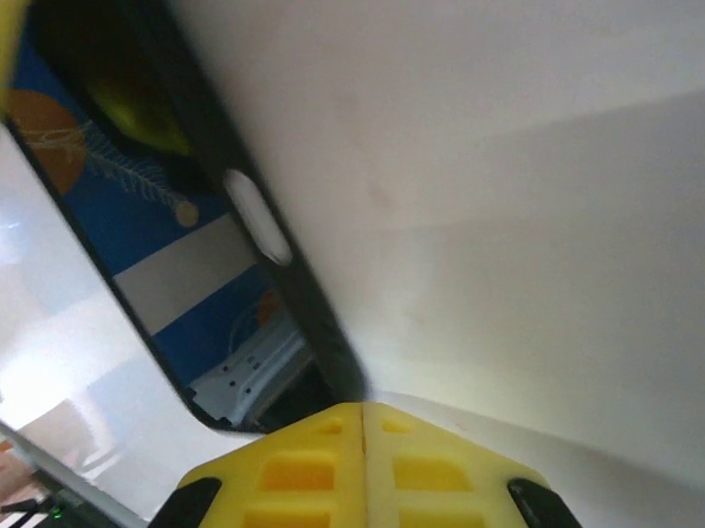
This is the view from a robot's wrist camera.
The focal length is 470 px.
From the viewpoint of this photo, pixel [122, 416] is 8.9 inches away.
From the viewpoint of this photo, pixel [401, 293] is 3.3 inches away.
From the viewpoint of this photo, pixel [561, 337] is 2.7 inches away.
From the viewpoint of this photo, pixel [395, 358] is 3.7 inches away.
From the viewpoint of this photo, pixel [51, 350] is 9.8 inches away.
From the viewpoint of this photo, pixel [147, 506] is 11.1 inches away.
